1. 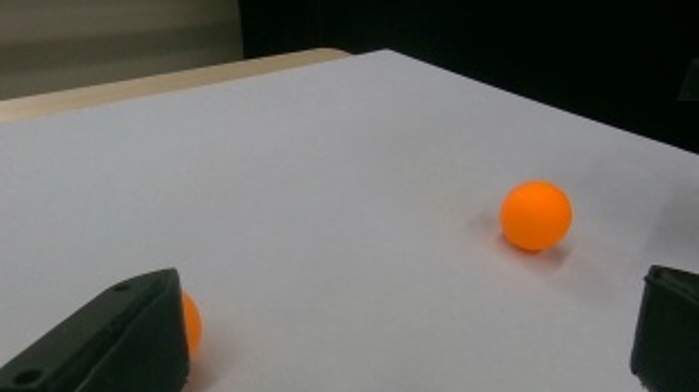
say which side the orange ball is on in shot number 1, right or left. right
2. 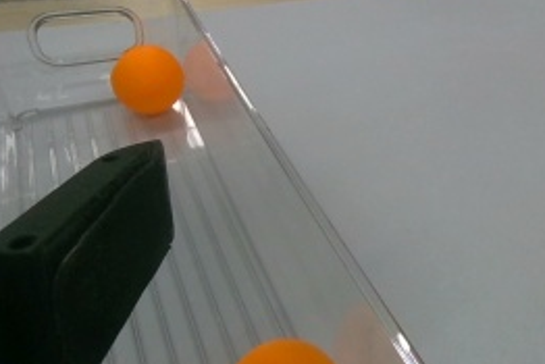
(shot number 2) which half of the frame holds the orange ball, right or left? left
